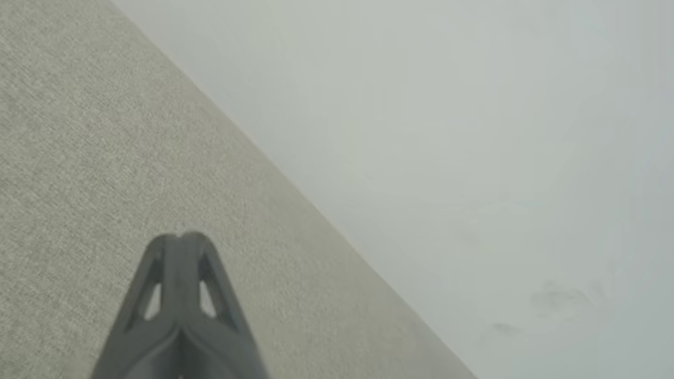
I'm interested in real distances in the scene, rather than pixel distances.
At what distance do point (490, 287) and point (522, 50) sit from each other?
1.233ft

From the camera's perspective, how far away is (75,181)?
0.740 feet

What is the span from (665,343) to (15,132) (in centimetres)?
106.0

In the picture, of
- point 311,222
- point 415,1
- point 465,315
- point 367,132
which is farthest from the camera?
point 465,315

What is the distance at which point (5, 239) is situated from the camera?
178mm

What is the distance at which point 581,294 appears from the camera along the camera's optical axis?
0.902m

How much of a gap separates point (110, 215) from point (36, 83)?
3.14 inches

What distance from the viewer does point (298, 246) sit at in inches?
15.37

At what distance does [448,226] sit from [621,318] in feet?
1.157

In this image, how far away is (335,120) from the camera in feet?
2.268

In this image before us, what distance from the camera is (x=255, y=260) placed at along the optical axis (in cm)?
32.4

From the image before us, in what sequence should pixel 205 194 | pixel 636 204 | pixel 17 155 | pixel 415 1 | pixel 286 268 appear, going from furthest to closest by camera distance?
pixel 636 204 > pixel 415 1 > pixel 286 268 > pixel 205 194 > pixel 17 155

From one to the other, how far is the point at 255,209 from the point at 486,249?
1.796 feet

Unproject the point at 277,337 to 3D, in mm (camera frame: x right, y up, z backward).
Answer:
(-32, -84, -297)

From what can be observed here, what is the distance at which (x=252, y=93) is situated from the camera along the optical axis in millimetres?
657

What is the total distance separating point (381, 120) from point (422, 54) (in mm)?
93

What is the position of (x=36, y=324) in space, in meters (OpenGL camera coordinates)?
(-0.109, -0.050, -0.172)

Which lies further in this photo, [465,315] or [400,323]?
[465,315]

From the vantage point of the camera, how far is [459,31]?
649mm

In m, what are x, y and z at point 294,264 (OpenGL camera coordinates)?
(-0.029, -0.052, -0.367)

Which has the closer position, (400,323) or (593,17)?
(400,323)

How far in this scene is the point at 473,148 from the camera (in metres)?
0.738

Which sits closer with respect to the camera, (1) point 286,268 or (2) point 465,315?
(1) point 286,268
